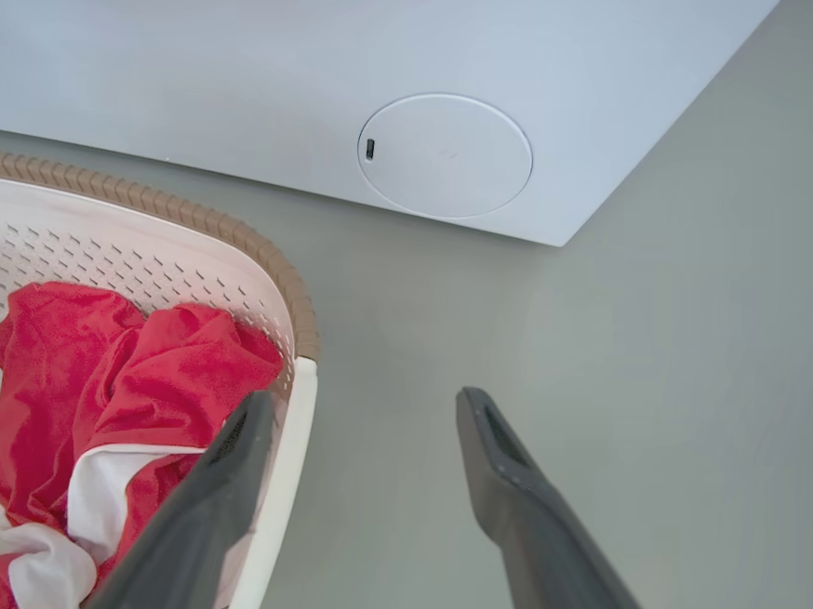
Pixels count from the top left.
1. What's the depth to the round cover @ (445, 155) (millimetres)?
Somewhere near 283 millimetres.
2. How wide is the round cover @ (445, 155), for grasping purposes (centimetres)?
I'd put it at 10.6 centimetres.
